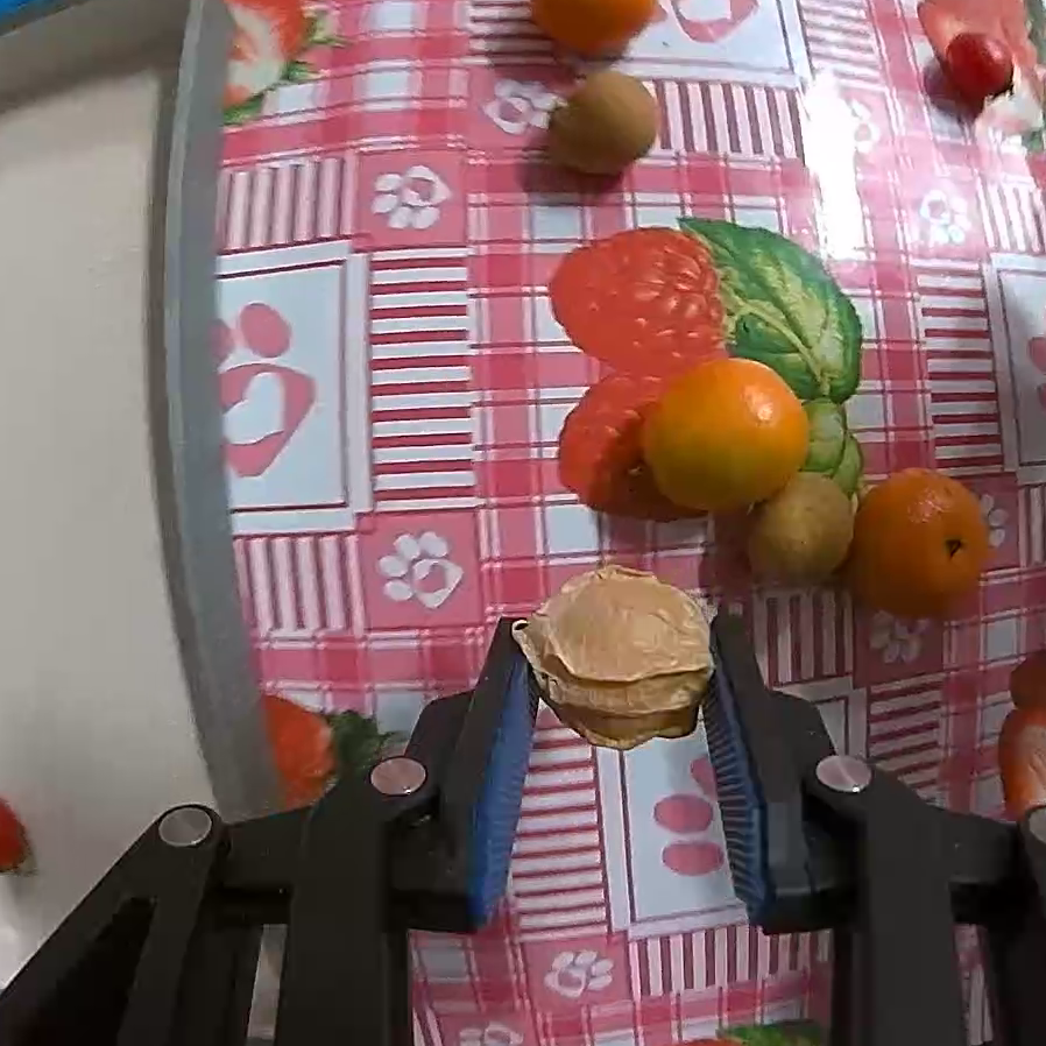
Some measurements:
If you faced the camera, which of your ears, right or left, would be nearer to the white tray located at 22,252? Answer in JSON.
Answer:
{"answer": "right"}
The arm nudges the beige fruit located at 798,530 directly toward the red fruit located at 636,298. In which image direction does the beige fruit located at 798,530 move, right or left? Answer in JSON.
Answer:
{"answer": "left"}
